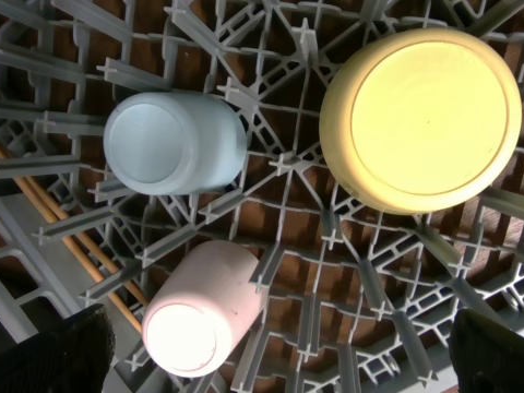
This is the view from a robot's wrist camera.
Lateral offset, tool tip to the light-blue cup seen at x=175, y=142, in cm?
left 5.8

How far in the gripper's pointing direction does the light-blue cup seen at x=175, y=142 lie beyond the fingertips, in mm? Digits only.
118

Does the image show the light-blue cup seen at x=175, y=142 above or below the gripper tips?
above

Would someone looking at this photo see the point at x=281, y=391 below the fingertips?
yes

